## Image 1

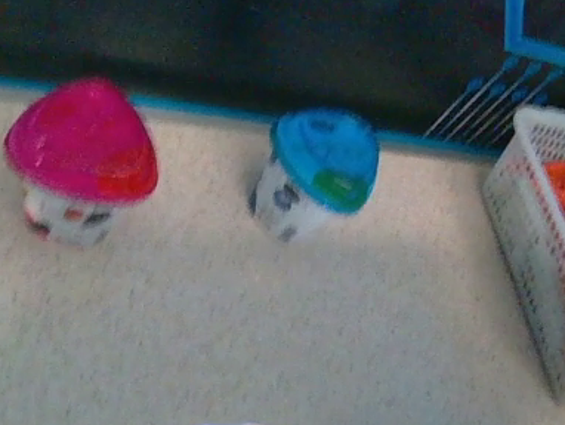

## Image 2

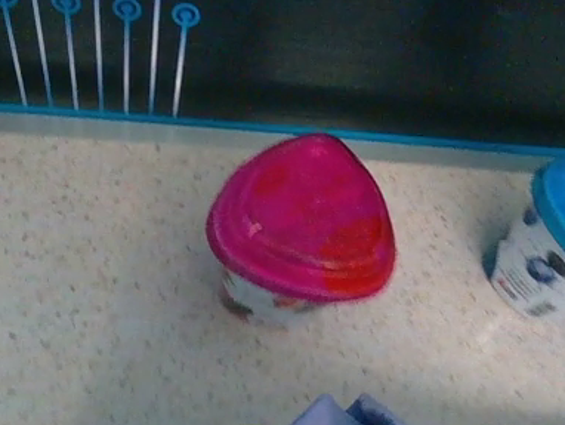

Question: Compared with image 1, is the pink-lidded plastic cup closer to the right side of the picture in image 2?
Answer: yes

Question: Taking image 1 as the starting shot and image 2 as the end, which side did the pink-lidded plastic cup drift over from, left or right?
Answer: left

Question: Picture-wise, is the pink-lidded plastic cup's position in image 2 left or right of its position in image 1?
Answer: right

